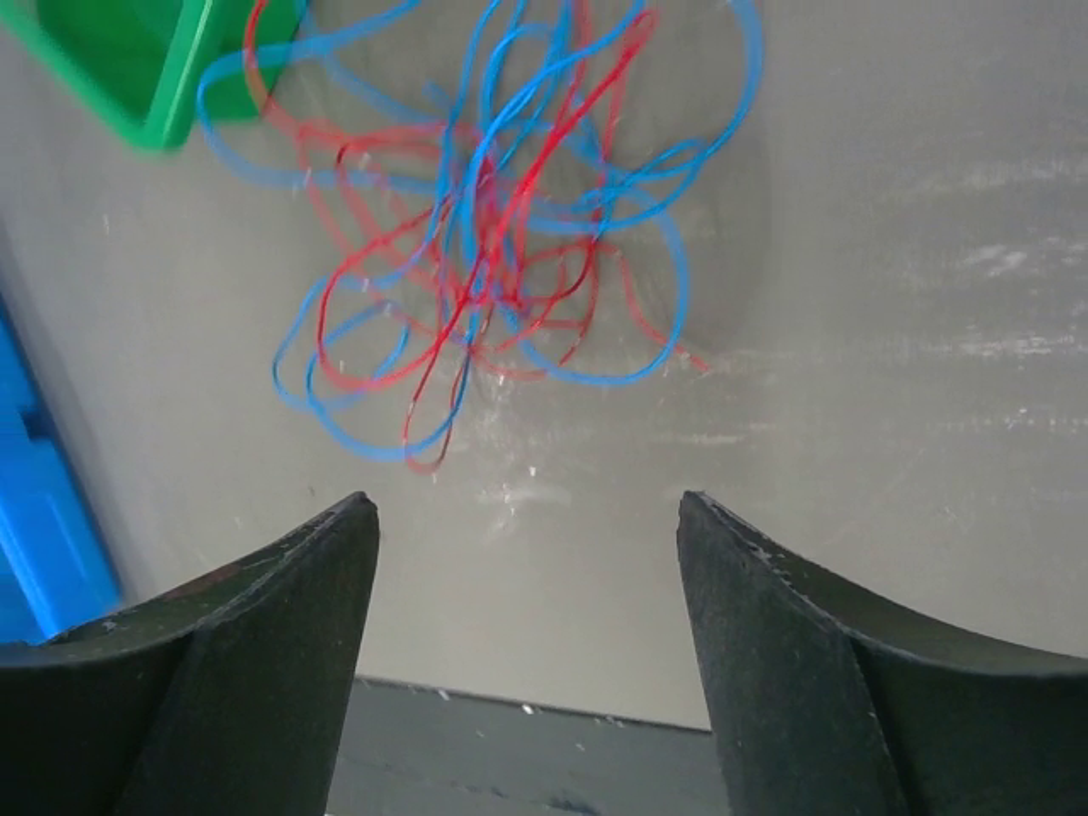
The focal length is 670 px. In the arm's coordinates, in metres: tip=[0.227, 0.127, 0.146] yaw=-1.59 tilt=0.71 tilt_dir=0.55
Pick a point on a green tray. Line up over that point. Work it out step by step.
Green tray: at (133, 58)
Going straight down, the gripper lands at: (673, 376)
Offset right in the picture ≈ -0.238 m
Offset up in the picture ≈ 0.125 m
Picture right, in the arm's axes = (cos(yaw), sin(yaw)) = (cos(-1.59), sin(-1.59)) = (-0.019, -1.000)
Picture up, in the arm's axes = (-sin(yaw), cos(yaw)) = (1.000, -0.019)
Move = offset right × picture right + offset up × picture up = -0.238 × (-0.019, -1.000) + 0.125 × (1.000, -0.019) = (0.130, 0.236) m
Target = tip + move = (0.227, 0.127) + (0.130, 0.236) = (0.357, 0.363) m
Distance to move = √(0.130² + 0.236²) = 0.269 m
Lined up before the move (within 0.02 m)? 0.269 ≥ 0.02, so no
